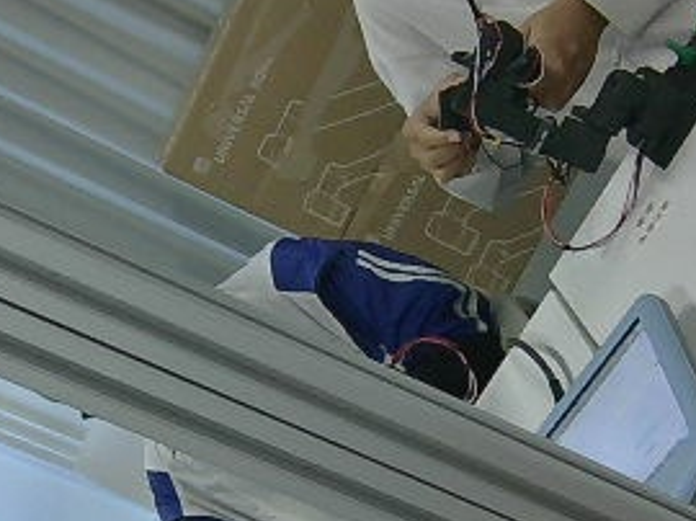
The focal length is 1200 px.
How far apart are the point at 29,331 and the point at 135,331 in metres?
0.040

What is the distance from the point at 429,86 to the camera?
1.538 meters

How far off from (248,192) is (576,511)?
2484mm

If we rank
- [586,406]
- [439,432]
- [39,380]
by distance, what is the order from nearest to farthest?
[39,380], [439,432], [586,406]

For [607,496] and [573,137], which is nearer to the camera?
[607,496]

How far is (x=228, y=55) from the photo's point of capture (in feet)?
9.451

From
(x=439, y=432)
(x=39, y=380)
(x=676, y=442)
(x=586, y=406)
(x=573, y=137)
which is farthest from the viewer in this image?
(x=573, y=137)

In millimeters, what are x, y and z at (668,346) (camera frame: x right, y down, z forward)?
(247, 67, 932)

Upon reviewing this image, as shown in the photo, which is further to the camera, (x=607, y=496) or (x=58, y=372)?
(x=607, y=496)

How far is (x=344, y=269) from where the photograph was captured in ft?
5.112

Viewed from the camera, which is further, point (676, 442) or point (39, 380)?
point (676, 442)

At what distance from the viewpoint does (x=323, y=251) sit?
1562 millimetres

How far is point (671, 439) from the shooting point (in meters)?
0.879

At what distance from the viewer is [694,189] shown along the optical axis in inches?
42.04

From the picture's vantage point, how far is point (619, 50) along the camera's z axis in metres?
1.387

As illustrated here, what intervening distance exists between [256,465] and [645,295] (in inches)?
23.18

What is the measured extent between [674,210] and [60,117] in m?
2.467

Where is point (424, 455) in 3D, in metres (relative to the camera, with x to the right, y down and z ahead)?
(0.031, 0.080, 0.489)

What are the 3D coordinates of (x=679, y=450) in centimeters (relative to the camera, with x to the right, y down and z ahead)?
(23.8, 13.6, 86.5)

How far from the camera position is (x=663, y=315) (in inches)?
37.92

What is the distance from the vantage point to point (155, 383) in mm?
462

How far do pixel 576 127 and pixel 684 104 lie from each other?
99mm

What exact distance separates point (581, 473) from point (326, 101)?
247.9 centimetres
